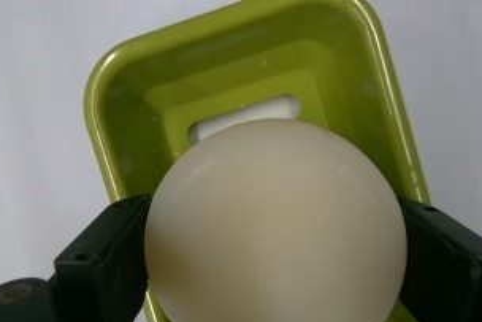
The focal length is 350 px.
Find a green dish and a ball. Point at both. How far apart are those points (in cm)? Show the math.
Green dish: pixel (260, 51), depth ≈ 11.7 cm
Ball: pixel (275, 249), depth ≈ 7.4 cm
Offset across the image ≈ 6.0 cm
Depth offset = 11.7 - 7.4 = 4.3 cm
Straight-line distance = √(offset across the image² + depth offset²) = √(6.0² + 4.3²) = 7.4 cm
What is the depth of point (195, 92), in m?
0.12
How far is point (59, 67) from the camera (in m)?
0.14
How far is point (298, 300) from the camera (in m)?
0.07
